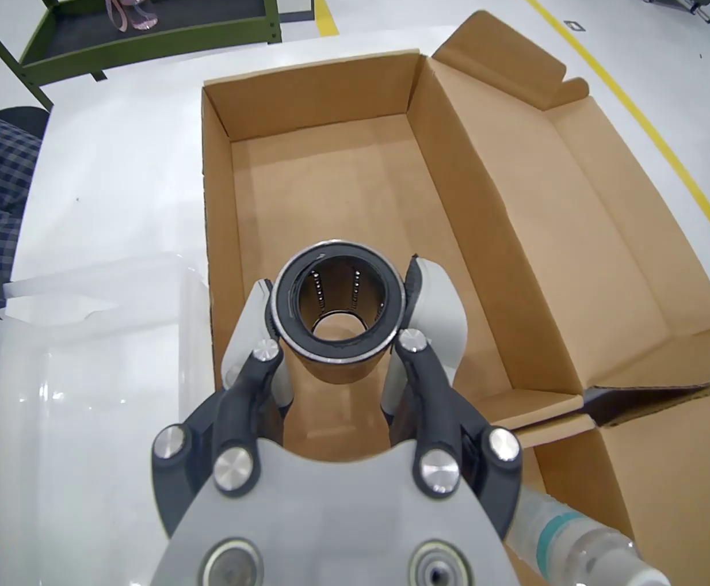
- How far does the spot at pixel [196, 145] lie from the point of view of this shot? A rough figure will do.
- About 30 cm
- Give the pixel coordinates of a bearing.
- [338, 352]
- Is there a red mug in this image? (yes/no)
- No
- Looking at this photo, what's the depth of the spot at pixel [316, 152]? A rough figure will do.
- About 29 cm
